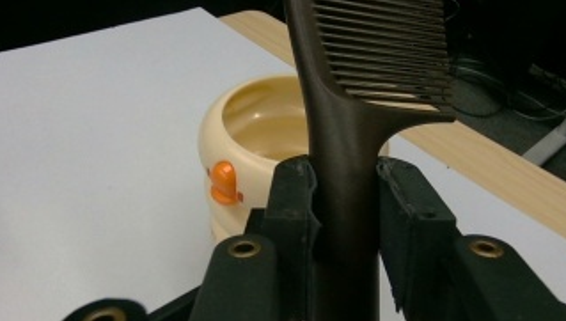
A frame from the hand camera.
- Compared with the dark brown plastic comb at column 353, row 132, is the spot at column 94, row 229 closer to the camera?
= no
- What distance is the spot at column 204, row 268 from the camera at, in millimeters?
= 247
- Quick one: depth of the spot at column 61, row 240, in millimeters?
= 261
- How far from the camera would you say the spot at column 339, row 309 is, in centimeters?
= 8.1
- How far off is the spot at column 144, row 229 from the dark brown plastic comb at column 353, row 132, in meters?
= 0.220
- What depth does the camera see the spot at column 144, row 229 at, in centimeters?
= 26.8
